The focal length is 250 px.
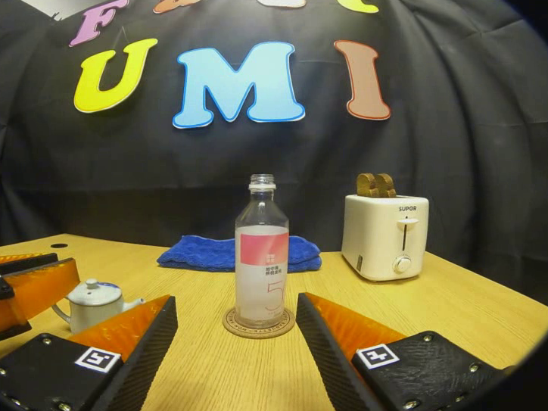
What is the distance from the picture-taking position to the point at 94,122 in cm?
55.6

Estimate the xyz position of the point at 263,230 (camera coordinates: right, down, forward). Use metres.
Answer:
(-0.011, 0.029, 0.242)

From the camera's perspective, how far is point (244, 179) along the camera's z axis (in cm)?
60.7

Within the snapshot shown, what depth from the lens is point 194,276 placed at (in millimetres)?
428

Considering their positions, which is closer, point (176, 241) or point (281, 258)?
point (281, 258)

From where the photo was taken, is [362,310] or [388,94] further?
[388,94]

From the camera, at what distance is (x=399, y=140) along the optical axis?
0.615m

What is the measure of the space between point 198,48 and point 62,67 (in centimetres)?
59.2

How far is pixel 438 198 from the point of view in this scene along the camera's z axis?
2.061 ft

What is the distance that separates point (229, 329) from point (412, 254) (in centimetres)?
33.2

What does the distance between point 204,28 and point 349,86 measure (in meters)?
0.507

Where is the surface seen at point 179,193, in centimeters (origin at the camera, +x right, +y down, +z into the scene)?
(-25.1, -3.6, 60.3)

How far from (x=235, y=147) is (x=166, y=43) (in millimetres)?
484

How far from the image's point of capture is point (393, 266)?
376 millimetres

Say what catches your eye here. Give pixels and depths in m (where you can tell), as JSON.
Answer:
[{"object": "round coaster", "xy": [259, 324], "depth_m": 0.259}, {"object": "folded blue towel", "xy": [202, 254], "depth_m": 0.502}, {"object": "wooden table", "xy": [467, 319]}, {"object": "teapot", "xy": [92, 303], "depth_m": 0.156}, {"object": "white toaster", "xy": [384, 235], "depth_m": 0.379}]

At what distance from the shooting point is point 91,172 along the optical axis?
57.5cm

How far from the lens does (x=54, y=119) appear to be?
1.745 ft

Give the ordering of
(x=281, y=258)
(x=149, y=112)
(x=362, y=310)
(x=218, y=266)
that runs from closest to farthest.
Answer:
(x=281, y=258), (x=362, y=310), (x=218, y=266), (x=149, y=112)
